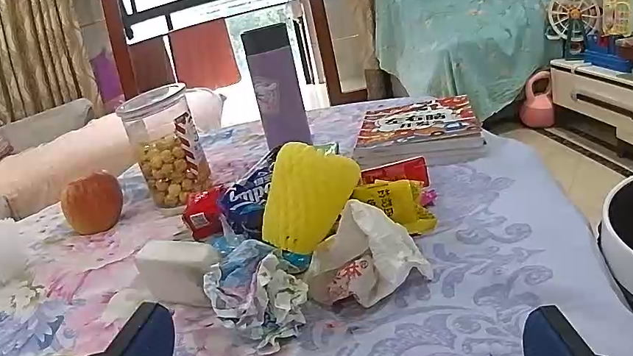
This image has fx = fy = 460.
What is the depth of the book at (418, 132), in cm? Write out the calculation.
Real span ≈ 15.0 cm
Endpoints: (356, 141), (480, 125)
Span in pixels = √((480 - 356)² + (141 - 125)²) = 125 px
Depth = focal length · real span / span in pixels = 460 · 15.0 / 125 = 55.2 cm
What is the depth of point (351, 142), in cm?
58.0
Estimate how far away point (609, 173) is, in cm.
136.8
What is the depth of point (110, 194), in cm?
55.0
